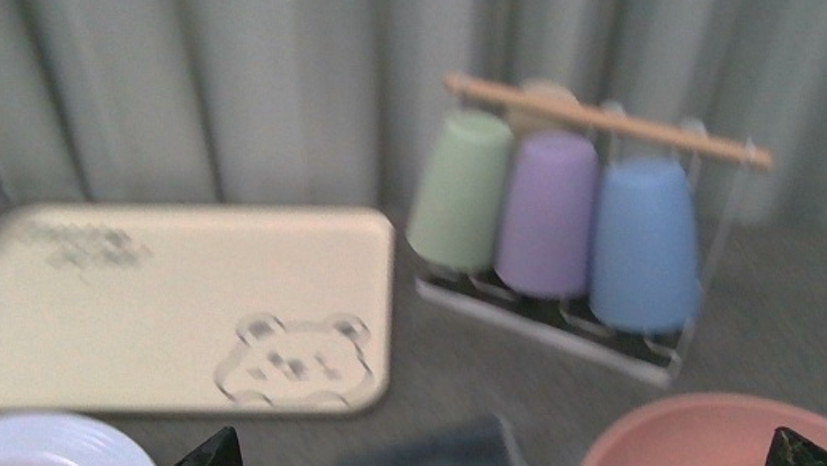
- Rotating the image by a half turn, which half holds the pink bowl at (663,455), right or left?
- left
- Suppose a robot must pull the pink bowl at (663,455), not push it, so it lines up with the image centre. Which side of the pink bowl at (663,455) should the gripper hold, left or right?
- left
